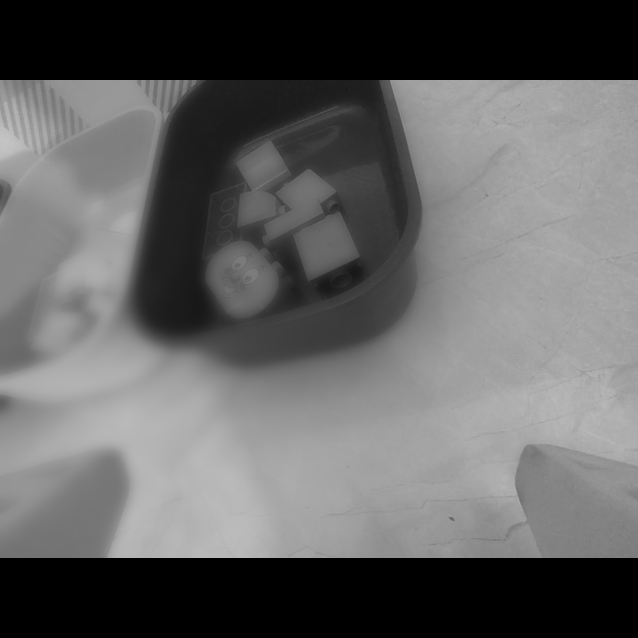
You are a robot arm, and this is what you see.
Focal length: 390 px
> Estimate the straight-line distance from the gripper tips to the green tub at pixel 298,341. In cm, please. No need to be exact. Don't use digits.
eleven centimetres
